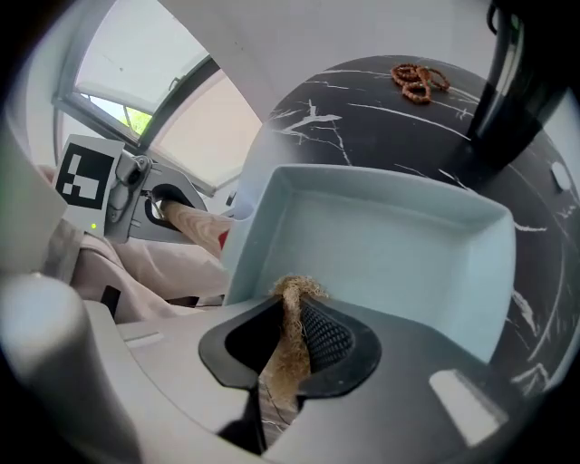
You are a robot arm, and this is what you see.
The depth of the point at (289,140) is 0.175 meters.
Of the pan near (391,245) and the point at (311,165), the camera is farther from the point at (311,165).
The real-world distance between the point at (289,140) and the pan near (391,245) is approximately 0.180 meters.
